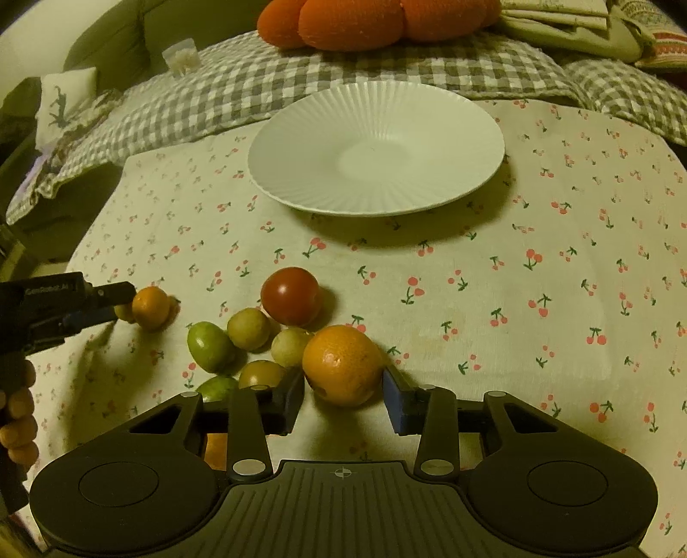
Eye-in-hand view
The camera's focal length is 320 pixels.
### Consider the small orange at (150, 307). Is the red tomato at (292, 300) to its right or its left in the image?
Right

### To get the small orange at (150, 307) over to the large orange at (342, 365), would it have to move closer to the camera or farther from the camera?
Closer

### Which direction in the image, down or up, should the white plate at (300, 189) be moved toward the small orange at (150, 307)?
Down

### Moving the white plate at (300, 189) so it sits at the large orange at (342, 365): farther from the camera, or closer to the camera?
Closer

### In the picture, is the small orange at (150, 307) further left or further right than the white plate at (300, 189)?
Left

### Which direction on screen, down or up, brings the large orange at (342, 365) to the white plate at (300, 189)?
Up

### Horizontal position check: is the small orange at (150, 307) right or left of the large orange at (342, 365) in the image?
Left

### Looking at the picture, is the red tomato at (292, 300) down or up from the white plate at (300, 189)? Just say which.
Down

